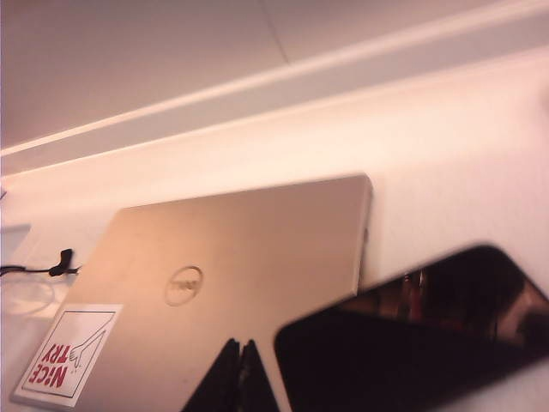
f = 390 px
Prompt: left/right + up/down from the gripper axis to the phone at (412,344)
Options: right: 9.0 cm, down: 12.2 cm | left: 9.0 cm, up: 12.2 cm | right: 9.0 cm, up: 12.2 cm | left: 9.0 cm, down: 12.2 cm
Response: right: 9.0 cm, down: 12.2 cm

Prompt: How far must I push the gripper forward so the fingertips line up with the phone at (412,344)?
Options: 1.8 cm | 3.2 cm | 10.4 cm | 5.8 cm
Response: 10.4 cm

